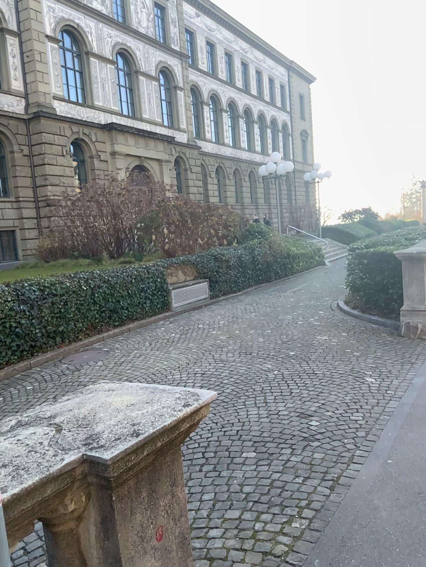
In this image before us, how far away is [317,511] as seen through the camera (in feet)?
9.09

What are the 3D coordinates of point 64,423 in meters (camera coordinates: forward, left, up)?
(1.33, 0.41, -0.41)

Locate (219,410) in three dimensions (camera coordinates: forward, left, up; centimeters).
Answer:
(474, -8, -133)

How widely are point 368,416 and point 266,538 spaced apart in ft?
6.40

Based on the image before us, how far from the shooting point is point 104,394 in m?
1.58

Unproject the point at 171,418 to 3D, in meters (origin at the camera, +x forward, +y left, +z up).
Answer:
(1.38, 0.12, -0.41)

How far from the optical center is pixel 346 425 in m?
4.02

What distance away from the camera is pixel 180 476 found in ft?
5.09

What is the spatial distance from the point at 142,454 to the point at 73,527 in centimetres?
28

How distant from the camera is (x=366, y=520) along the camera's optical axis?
104 inches

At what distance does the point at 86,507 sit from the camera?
1.30m

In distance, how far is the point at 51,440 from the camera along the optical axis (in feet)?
3.99

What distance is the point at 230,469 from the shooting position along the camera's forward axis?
3.43 metres

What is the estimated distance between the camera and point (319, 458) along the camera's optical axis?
3.45m
